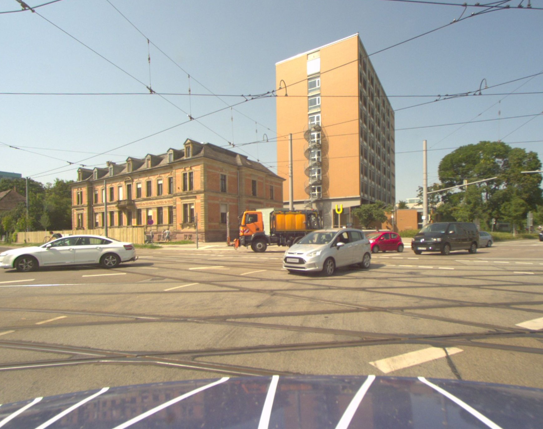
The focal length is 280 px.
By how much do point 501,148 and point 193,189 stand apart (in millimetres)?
61089

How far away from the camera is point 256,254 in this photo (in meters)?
19.5

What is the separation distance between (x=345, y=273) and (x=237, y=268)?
4769mm

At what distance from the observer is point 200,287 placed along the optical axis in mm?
8328

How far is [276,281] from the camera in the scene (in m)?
8.96

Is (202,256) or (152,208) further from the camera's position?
(152,208)

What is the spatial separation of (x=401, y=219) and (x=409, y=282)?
50.2 metres

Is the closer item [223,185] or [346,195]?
[223,185]

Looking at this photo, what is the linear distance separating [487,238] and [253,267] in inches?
853

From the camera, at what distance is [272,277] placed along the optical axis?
381 inches

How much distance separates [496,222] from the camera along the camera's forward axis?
5767 centimetres

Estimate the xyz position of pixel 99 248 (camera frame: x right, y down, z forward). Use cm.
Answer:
(-715, 145, 1186)

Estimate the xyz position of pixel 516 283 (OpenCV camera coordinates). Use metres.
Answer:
(6.85, 1.93, 7.68)

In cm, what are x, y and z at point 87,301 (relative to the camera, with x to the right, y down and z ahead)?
(-444, 212, 681)

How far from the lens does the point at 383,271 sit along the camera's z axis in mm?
10496

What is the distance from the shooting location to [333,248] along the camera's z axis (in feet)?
31.4

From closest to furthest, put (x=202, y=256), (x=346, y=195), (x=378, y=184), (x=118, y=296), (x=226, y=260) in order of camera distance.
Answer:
(x=118, y=296), (x=226, y=260), (x=202, y=256), (x=346, y=195), (x=378, y=184)

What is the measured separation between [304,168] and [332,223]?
43.1ft

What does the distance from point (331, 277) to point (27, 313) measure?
308 inches

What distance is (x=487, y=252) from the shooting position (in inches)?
696

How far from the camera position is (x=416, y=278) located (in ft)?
29.1

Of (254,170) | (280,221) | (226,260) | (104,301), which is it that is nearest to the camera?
(104,301)

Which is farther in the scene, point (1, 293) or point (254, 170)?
point (254, 170)
